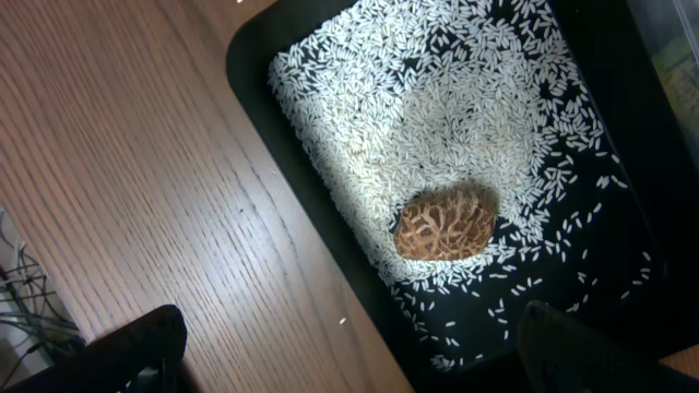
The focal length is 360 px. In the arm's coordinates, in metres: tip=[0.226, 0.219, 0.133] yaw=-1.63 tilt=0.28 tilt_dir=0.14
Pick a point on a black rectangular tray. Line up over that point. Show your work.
Black rectangular tray: at (656, 325)
Where the gripper would land: (363, 211)
Error right in the image ≈ 0.186 m
Error up in the image ≈ -0.067 m
Image right, in the arm's axes = (cos(yaw), sin(yaw)) = (cos(-1.63), sin(-1.63)) = (-0.059, -0.998)
Image up, in the arm's axes = (-sin(yaw), cos(yaw)) = (0.998, -0.059)
Move = error right * image right + error up * image up = 0.186 * (-0.059, -0.998) + (-0.067) * (0.998, -0.059) = (-0.078, -0.182) m
Goal = tip + move = (0.226, 0.219) + (-0.078, -0.182) = (0.148, 0.037) m
Length of the move = sqrt((-0.078)^2 + (-0.182)^2) = 0.198 m
Lined up before moving (within 0.02 m)? 0.198 >= 0.02, so no
